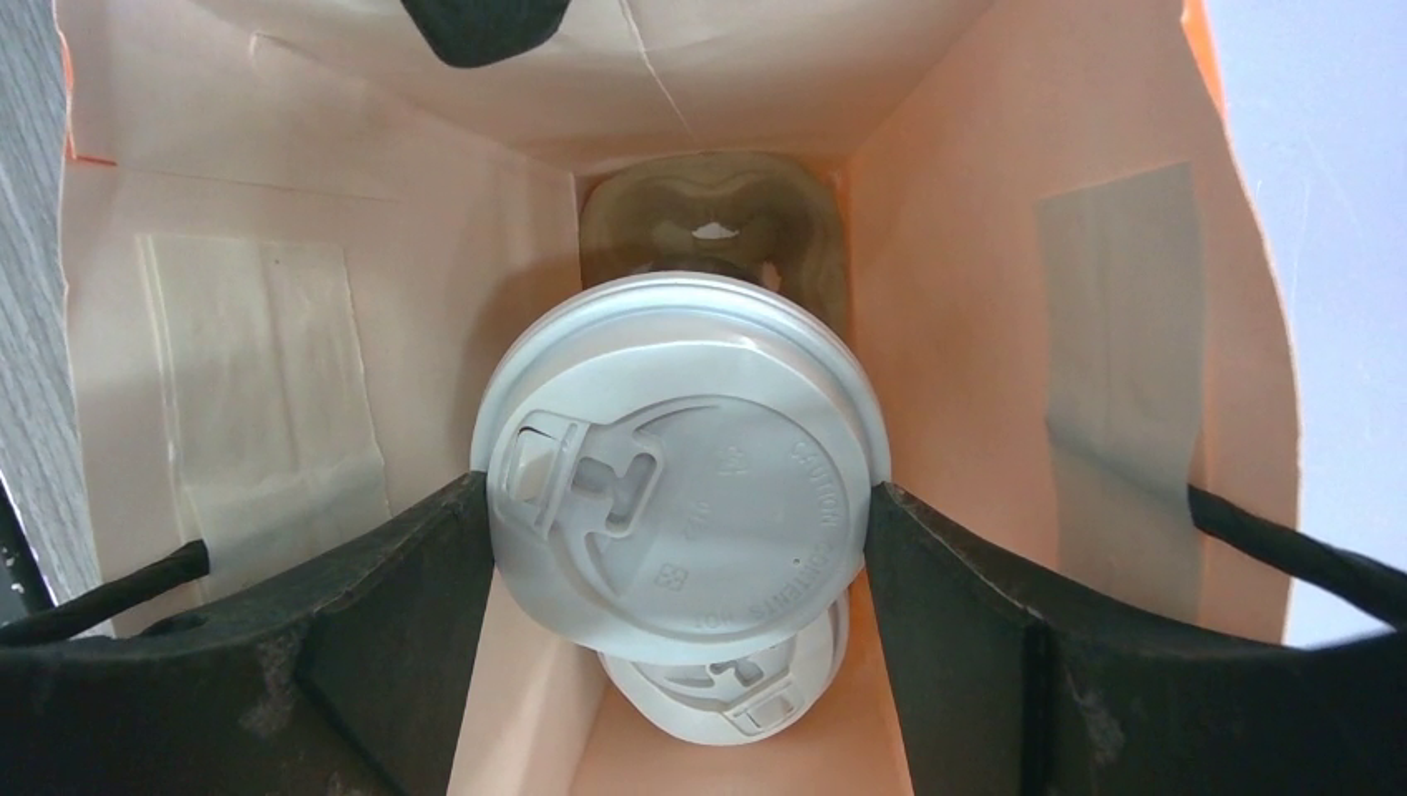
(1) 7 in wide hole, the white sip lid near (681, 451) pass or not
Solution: Yes.
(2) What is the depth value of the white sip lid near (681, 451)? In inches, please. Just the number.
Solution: 5.4
